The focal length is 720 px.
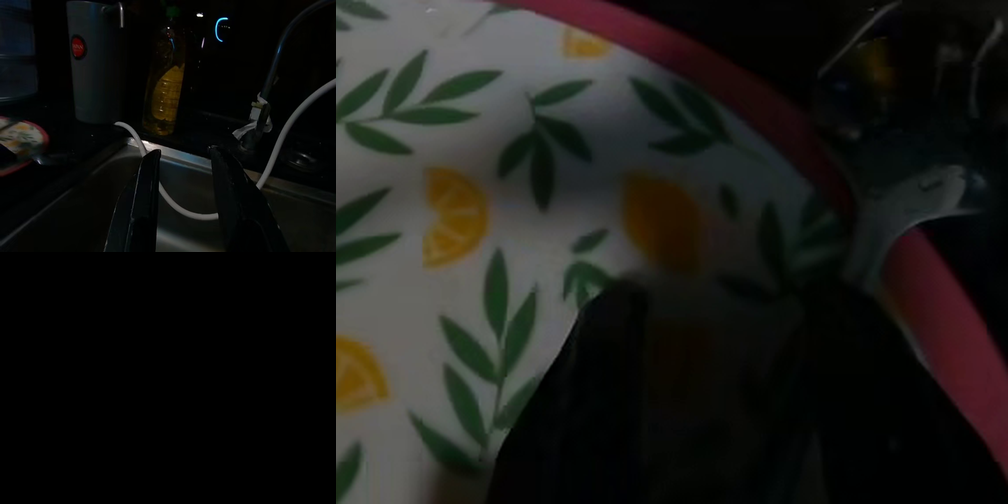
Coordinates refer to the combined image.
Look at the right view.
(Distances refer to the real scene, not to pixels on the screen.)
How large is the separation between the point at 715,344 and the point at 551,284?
0.028 m

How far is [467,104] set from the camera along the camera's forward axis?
0.409 feet

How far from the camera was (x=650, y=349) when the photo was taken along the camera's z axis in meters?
0.111

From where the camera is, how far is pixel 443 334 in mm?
114

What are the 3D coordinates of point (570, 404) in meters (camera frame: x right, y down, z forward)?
(-0.012, 0.017, 0.081)

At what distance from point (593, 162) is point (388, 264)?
1.50 inches

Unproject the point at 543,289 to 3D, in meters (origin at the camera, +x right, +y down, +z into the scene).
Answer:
(-0.021, 0.006, 0.117)

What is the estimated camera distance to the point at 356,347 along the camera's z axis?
112 millimetres

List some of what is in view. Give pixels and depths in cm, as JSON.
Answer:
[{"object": "spoon", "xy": [913, 162], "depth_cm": 11.6}]

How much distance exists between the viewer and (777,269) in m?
0.115

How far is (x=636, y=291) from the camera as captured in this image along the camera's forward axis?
105mm

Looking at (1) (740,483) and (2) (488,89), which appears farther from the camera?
(2) (488,89)

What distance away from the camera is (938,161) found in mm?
115

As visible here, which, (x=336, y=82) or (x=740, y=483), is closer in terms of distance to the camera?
(x=740, y=483)

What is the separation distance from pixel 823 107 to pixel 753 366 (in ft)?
0.151

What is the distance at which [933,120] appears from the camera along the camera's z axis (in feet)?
0.377

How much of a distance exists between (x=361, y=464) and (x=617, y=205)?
0.056 meters
